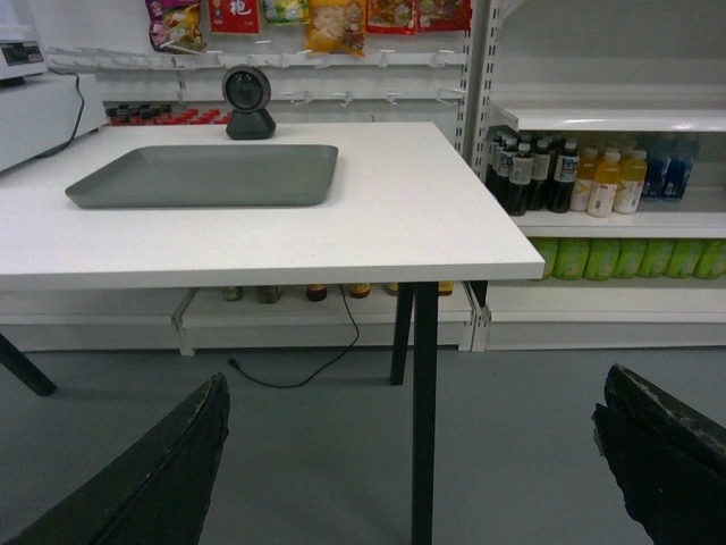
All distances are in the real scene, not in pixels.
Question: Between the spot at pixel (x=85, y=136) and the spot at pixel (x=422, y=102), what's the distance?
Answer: 0.965 meters

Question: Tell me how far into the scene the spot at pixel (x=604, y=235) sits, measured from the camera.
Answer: 1.321 meters

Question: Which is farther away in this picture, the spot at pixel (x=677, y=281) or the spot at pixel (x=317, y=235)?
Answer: the spot at pixel (x=677, y=281)

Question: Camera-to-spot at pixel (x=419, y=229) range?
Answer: 0.549 meters

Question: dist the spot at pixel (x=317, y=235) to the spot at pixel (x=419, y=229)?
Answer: 0.122 meters

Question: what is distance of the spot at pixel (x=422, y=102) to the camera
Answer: 1.474 meters

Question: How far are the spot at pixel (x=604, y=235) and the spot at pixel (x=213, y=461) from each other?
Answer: 1.430 meters

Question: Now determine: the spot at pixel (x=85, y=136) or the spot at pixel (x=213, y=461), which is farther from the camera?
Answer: the spot at pixel (x=85, y=136)

